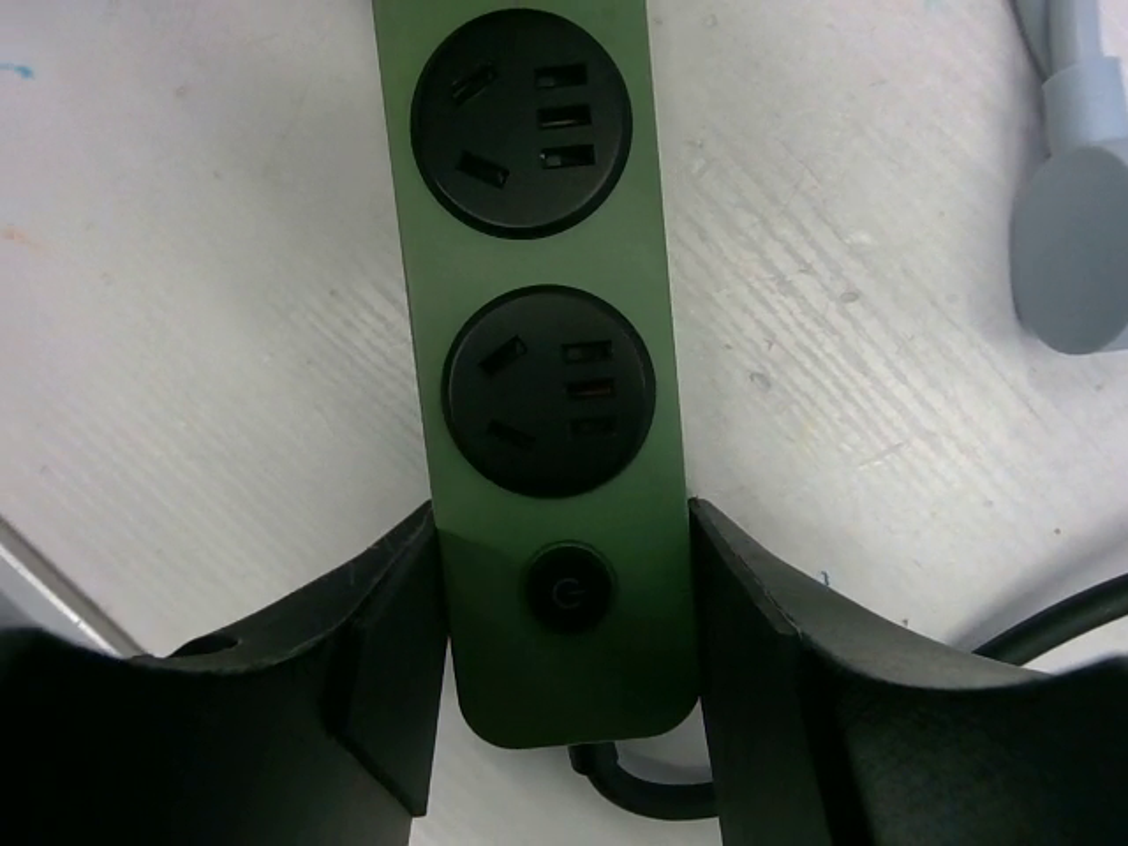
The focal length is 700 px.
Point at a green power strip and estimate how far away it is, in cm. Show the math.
Pixel: (522, 131)
Endpoints: (418, 377), (674, 355)
Apparent size = sqrt((674 - 418)^2 + (377 - 355)^2) = 257 px
Real size: about 4.5 cm
Depth = focal length * real size / apparent size = 700 * 4.5 / 257 = 12.3 cm
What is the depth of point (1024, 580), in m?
0.147
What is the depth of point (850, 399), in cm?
14.5
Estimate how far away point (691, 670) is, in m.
0.129
